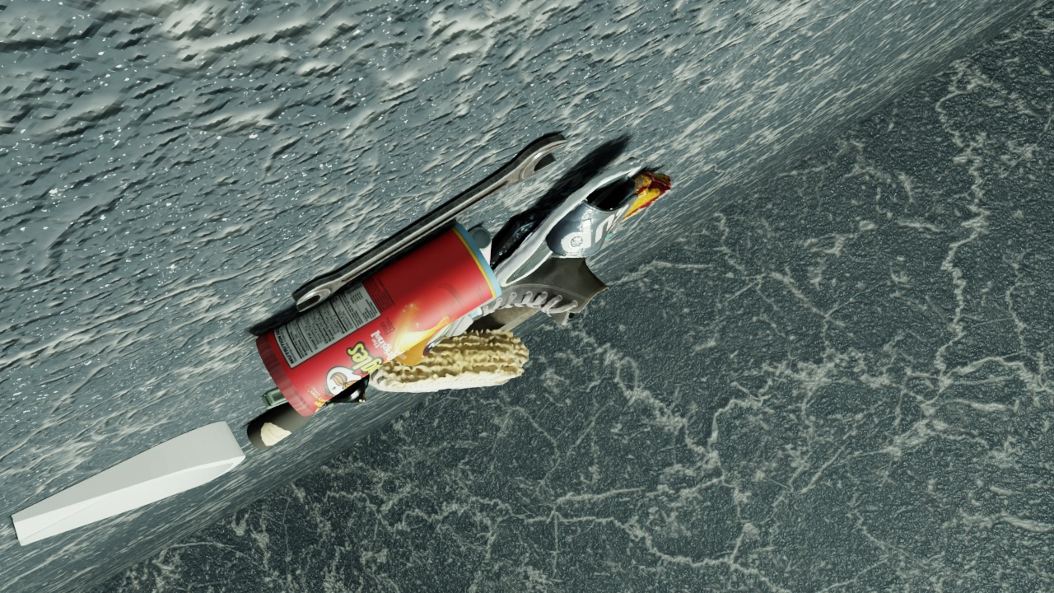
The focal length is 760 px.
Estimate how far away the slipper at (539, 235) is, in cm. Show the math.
Opposite edges: (499, 285), (631, 159)
True size across the view ≈ 21.2 cm
Size in the image = √((631 − 499)² + (285 − 159)²) = 182 px
Distance from the camera = focal length × true size / size in the image = 760 × 21.2 / 182 = 88.5 cm
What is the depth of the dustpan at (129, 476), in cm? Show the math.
Opposite edges: (16, 534), (236, 440)
True size across the view ≈ 30.2 cm
Size in the image = √((236 − 16)² + (534 − 440)²) = 239 px
Distance from the camera = focal length × true size / size in the image = 760 × 30.2 / 239 = 96.0 cm
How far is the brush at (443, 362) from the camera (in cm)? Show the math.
Opposite edges: (371, 374), (529, 357)
True size across the view ≈ 23.6 cm
Size in the image = √((529 − 371)² + (374 − 357)²) = 159 px
Distance from the camera = focal length × true size / size in the image = 760 × 23.6 / 159 = 112.8 cm
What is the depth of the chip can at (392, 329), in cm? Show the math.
Opposite edges: (275, 383), (481, 253)
True size across the view ≈ 22.8 cm
Size in the image = √((481 − 275)² + (383 − 253)²) = 244 px
Distance from the camera = focal length × true size / size in the image = 760 × 22.8 / 244 = 71.0 cm
